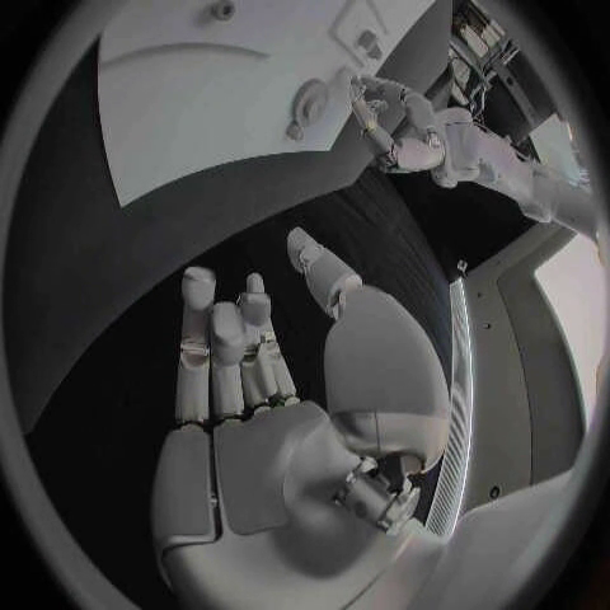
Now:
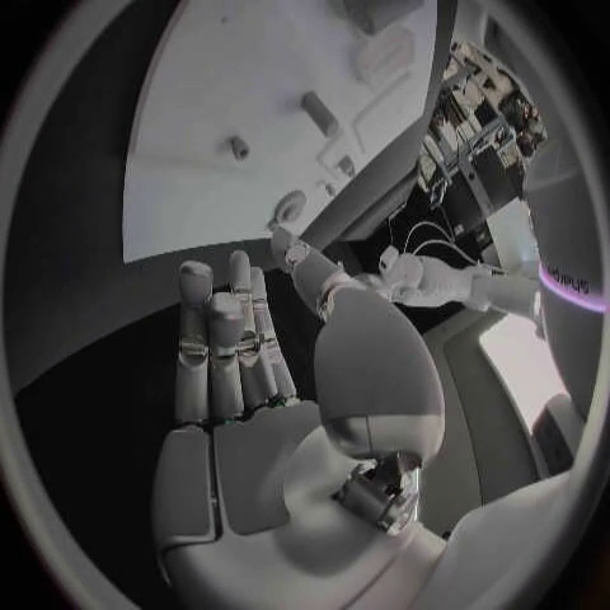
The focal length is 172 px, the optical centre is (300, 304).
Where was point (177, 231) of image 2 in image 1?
[173, 150]
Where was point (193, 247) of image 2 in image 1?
[200, 170]
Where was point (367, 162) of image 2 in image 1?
[393, 46]
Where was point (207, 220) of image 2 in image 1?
[208, 127]
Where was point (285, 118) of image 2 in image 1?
out of view
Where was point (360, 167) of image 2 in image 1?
[386, 52]
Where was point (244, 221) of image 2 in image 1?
[257, 125]
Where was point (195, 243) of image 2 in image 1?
[200, 163]
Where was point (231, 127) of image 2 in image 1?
out of view
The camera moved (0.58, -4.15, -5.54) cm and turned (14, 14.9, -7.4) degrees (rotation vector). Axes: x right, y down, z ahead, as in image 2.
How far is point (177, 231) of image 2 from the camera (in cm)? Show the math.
Match in image 1: (173, 150)
Lens distortion: too large to triangulate
Depth ≈ 16.3 cm
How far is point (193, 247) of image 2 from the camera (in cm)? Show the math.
Match in image 1: (200, 170)
Lens distortion: too large to triangulate
Depth ≈ 21.1 cm
